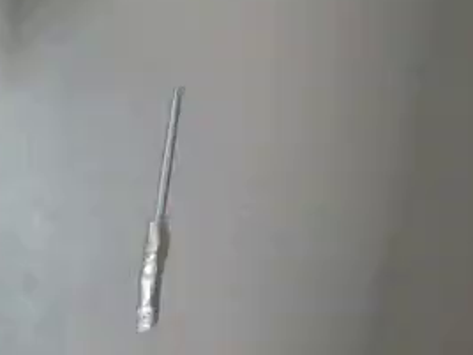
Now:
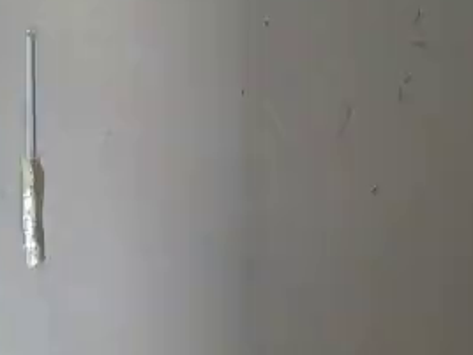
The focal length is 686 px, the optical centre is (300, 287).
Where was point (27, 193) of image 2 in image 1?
[149, 257]
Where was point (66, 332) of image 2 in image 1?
out of view
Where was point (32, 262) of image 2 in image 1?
[144, 326]
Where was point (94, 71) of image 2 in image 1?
[239, 142]
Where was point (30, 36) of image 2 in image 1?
[177, 95]
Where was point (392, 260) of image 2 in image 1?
out of view
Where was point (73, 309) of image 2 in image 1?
out of view
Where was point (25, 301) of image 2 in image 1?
out of view
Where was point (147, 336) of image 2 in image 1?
out of view
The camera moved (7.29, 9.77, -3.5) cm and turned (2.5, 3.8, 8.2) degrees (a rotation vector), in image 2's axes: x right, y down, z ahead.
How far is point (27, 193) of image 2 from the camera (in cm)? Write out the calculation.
In image 1: (149, 257)
Lens distortion: small
With the camera's turn undone = (149, 257) rotated by (-2.5, -3.8, -8.2) degrees = (100, 312)
Disparity in y = 312 - 193 = 119 px
Pixels from centre = 312 - 287 = 25 px
Depth = (focal length · move down - pixels from centre · move ahead) / disparity = (686 · 9.77 - 25 · (-3.5)) / 119 = (6702.22 - (-87.5)) / 119 = 6789.72 / 119 = 57.1 cm
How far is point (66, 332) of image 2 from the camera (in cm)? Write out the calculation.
In image 1: out of view, so can't triangulate
Depth ≈ 59.9 cm
